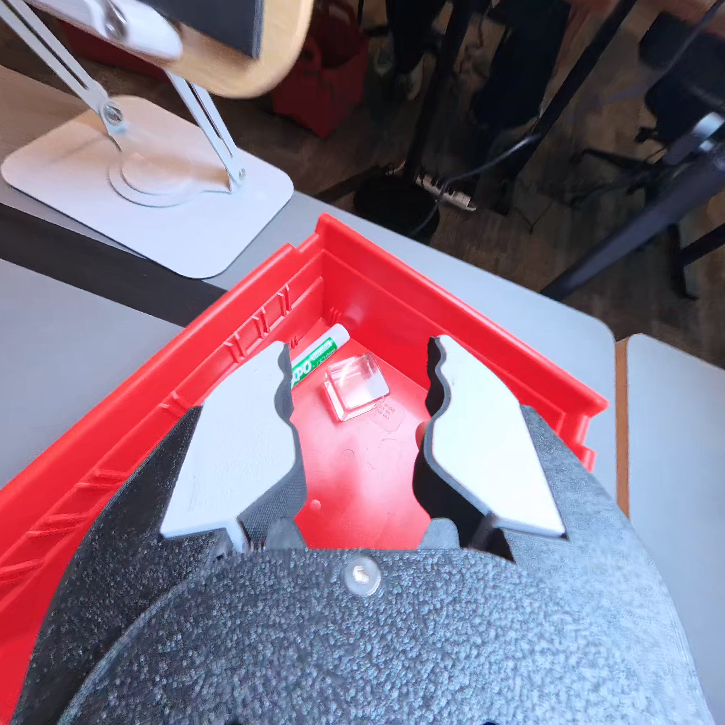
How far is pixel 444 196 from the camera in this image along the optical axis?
1.377 m

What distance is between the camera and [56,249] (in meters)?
0.261

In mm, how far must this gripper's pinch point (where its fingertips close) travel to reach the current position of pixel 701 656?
360

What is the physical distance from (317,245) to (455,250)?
4.160 ft

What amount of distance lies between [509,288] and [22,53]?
2.268 meters

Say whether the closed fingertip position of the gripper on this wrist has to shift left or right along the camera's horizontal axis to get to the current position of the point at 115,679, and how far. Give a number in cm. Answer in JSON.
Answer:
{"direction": "left", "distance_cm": 3.2}

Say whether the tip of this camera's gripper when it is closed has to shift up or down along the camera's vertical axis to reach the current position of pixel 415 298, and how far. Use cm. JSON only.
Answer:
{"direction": "up", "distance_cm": 3.4}

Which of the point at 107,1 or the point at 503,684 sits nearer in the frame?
the point at 503,684

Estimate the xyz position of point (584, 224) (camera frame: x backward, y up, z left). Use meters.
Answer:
(-1.548, 0.702, -1.131)

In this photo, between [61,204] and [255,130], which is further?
[255,130]

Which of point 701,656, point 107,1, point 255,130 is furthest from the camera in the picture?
point 255,130

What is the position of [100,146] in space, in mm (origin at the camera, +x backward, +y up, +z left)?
(-304, 216, 262)

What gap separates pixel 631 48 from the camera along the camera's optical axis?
2.530 metres

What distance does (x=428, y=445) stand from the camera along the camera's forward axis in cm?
7.7

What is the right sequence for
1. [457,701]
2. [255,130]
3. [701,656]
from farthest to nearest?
[255,130] > [701,656] > [457,701]

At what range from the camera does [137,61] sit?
1325 mm

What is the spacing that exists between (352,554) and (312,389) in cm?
20.7

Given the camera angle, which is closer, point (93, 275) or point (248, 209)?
point (93, 275)

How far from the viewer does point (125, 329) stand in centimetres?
24.7

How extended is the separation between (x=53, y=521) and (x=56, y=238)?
0.836 feet

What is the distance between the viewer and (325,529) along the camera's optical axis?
0.218m

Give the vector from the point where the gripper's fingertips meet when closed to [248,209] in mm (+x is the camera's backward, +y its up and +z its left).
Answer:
(-165, 147, 115)

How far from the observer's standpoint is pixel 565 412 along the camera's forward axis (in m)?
0.199

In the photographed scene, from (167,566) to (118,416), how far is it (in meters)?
0.114

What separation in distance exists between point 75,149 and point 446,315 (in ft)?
1.287

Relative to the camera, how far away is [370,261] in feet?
0.654

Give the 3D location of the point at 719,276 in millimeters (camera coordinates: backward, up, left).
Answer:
(-1603, 451, -1882)
